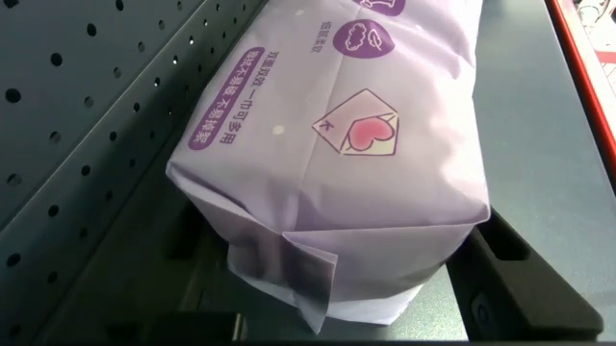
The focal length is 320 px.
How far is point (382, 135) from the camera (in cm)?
8.2
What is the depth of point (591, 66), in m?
0.237
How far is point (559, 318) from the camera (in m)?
0.064
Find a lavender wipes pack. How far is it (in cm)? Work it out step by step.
Location: (325, 163)
Endpoints: (166, 170), (481, 159)
Apparent size = √((481 − 166)² + (170 − 159)²) = 315 px
Physical size ≈ 8.1 cm
Depth = focal length × physical size ÷ apparent size = 320 × 8.1 ÷ 315 = 8.2 cm
